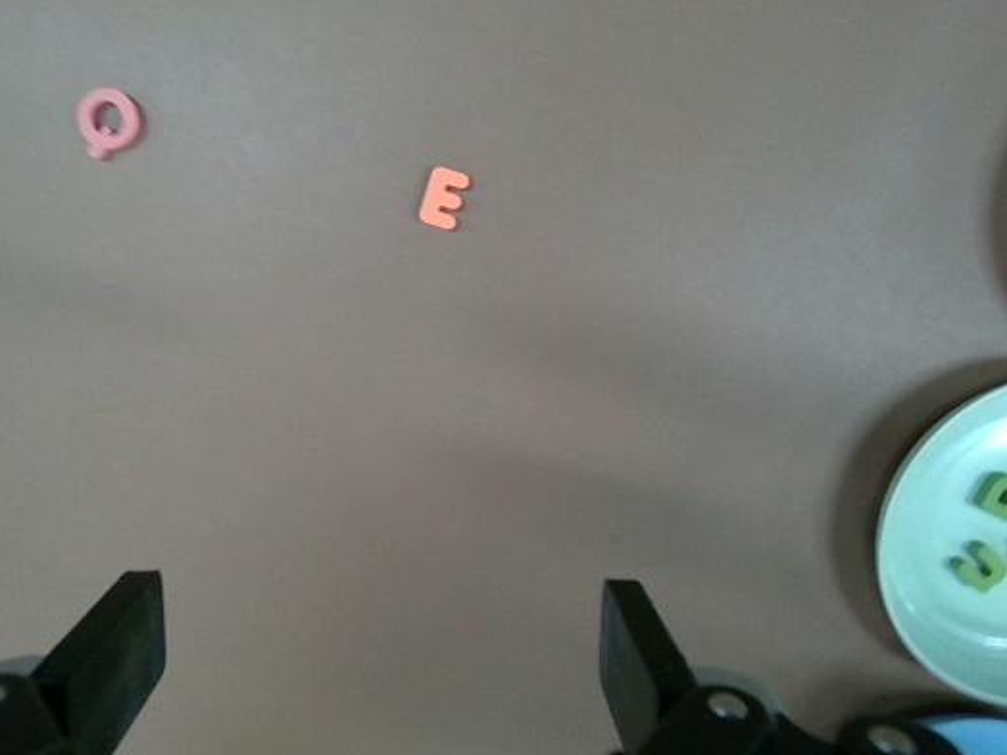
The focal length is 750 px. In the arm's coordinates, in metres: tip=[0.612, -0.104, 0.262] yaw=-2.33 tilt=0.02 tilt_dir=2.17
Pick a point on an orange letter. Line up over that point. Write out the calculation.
Orange letter: at (444, 179)
Where the gripper would land: (416, 388)
Offset right in the picture ≈ 0.018 m
Offset up in the picture ≈ 0.118 m
Picture right, in the arm's axes = (cos(yaw), sin(yaw)) = (cos(-2.33), sin(-2.33)) = (-0.688, -0.725)
Picture up, in the arm's axes = (-sin(yaw), cos(yaw)) = (0.725, -0.688)
Move = offset right * picture right + offset up * picture up = 0.018 * (-0.688, -0.725) + 0.118 * (0.725, -0.688) = (0.073, -0.094) m
Goal = tip + move = (0.612, -0.104) + (0.073, -0.094) = (0.685, -0.198) m
Length of the move = sqrt(0.073^2 + (-0.094)^2) = 0.119 m
Lined up to begin with (within 0.02 m)? 0.119 >= 0.02, so no
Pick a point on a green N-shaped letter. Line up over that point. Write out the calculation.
Green N-shaped letter: at (1004, 496)
Where the gripper would land: (416, 388)
Offset right in the picture ≈ 0.343 m
Offset up in the picture ≈ -0.068 m
Picture right, in the arm's axes = (cos(yaw), sin(yaw)) = (cos(-2.33), sin(-2.33)) = (-0.688, -0.725)
Picture up, in the arm's axes = (-sin(yaw), cos(yaw)) = (0.725, -0.688)
Move = offset right * picture right + offset up * picture up = 0.343 * (-0.688, -0.725) + (-0.068) * (0.725, -0.688) = (-0.285, -0.202) m
Goal = tip + move = (0.612, -0.104) + (-0.285, -0.202) = (0.327, -0.306) m
Length of the move = sqrt((-0.285)^2 + (-0.202)^2) = 0.349 m
Lined up to begin with (within 0.02 m)? 0.349 >= 0.02, so no
